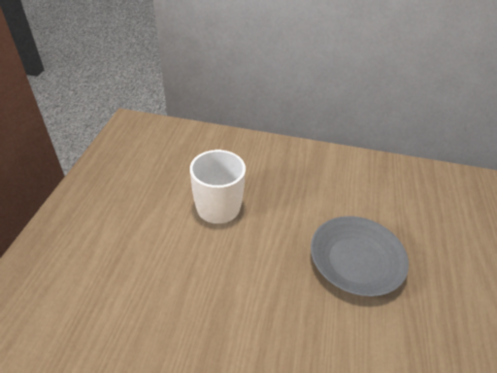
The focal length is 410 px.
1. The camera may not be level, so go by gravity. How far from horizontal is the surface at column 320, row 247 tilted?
approximately 34°
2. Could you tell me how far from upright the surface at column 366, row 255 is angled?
approximately 90°
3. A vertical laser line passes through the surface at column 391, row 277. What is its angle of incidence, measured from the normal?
approximately 34°
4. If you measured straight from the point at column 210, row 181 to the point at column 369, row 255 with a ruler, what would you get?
approximately 29 cm
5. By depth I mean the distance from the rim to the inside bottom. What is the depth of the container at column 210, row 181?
approximately 9 cm
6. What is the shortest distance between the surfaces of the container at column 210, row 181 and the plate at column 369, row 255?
approximately 13 cm
